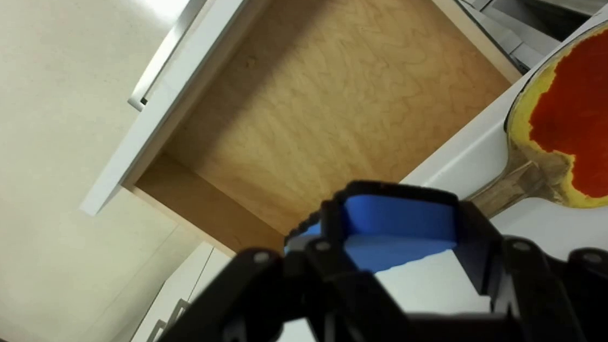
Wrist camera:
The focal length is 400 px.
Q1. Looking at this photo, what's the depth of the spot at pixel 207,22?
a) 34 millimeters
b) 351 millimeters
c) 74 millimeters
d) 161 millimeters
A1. b

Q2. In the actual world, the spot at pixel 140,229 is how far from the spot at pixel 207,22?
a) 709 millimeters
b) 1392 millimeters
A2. b

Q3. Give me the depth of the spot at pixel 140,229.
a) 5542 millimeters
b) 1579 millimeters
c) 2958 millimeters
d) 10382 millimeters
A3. b

